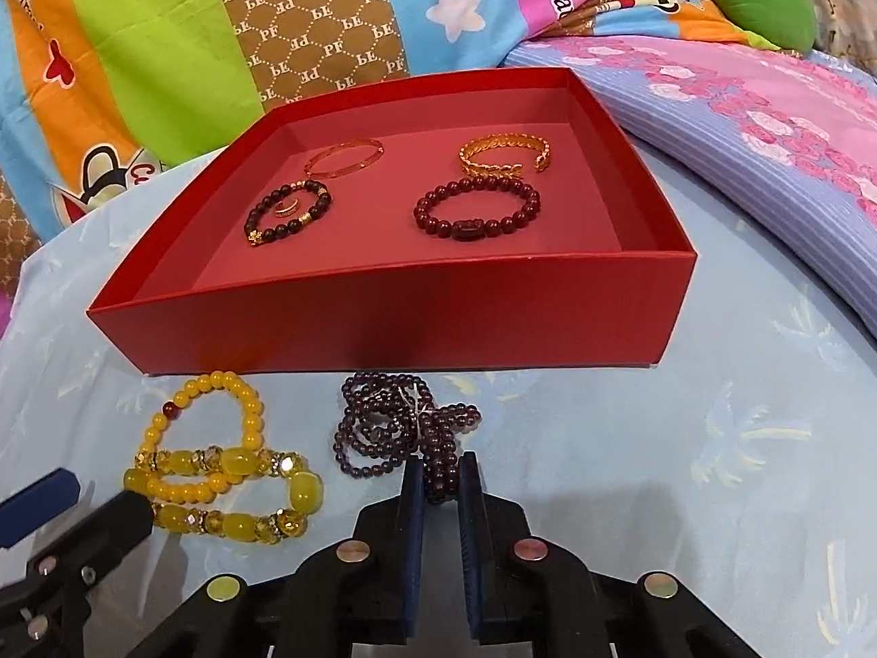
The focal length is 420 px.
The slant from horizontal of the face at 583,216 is 1 degree.
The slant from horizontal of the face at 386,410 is 12 degrees.
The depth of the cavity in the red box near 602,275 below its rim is 5 cm.
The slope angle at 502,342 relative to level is 87 degrees.
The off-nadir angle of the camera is 43 degrees.
